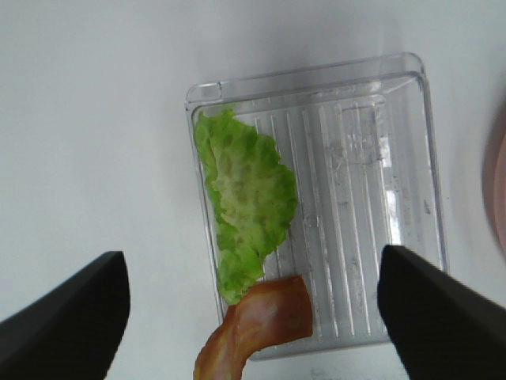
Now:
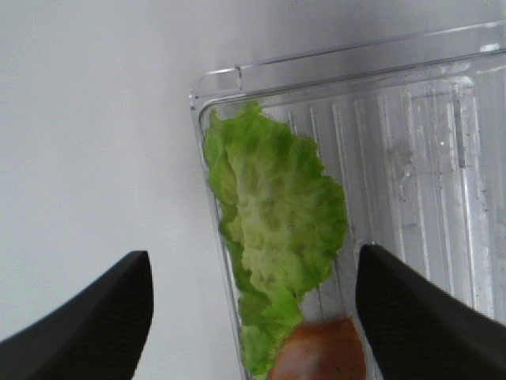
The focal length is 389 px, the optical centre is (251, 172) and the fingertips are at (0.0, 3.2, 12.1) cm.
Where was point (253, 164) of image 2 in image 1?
[228, 154]
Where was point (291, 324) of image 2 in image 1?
[255, 277]
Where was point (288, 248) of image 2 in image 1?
[254, 218]
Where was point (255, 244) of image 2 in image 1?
[229, 213]
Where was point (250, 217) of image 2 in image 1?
[225, 193]
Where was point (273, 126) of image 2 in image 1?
[243, 127]
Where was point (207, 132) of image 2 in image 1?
[197, 124]
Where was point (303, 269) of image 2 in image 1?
[264, 235]
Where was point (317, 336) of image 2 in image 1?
[275, 291]
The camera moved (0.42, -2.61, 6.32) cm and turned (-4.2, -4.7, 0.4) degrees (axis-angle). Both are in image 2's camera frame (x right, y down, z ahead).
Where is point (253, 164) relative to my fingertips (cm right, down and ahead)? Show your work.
Same point in image 1: (228, 154)
Lens distortion: small
Without the rotation = (228, 154) rotated by (4.2, 4.7, -0.4) degrees = (260, 125)
Parallax in y = 125 - 164 = -39 px
Pixels from centre = 125 - 172 = -47 px
Depth = (focal length * move down - pixels from centre * move ahead) / parallax = (389 * (-2.61) - (-47) * 6.32) / (-39) = (-1015.29 - (-297.04)) / (-39) = -718.25 / (-39) = 18.4 cm
Right of the camera = (x - centre x) * depth / focal length = (253 - 251) * 18.4 / 389 = 0.1 cm
Down from the camera = (y - centre y) * depth / focal length = (164 - 172) * 18.4 / 389 = -0.4 cm
From the fingertips = (right, down, depth) - fingertips = (0.1, -0.4, 18.4) - (0.0, 3.2, 12.1) = (0.1, -3.6, 6.3) cm
Between the fingers? no
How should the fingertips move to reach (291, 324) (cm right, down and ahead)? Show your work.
Same point in image 1: (255, 277)
Lens distortion: small
Without the rotation = (255, 277) rotated by (4.2, 4.7, -0.4) degrees = (287, 247)
Parallax in y = 247 - 324 = -77 px
Pixels from centre = 247 - 172 = 75 px
Depth = (focal length * move down - pixels from centre * move ahead) / parallax = (389 * (-2.61) - 75 * 6.32) / (-77) = (-1015.29 - 474) / (-77) = -1489.29 / (-77) = 19.3 cm
Right of the camera = (x - centre x) * depth / focal length = (291 - 251) * 19.3 / 389 = 2.0 cm
Down from the camera = (y - centre y) * depth / focal length = (324 - 172) * 19.3 / 389 = 7.5 cm
From the fingertips = (right, down, depth) - fingertips = (2.0, 7.5, 19.3) - (0.0, 3.2, 12.1) = (2.0, 4.3, 7.2) cm
Between the fingers? no
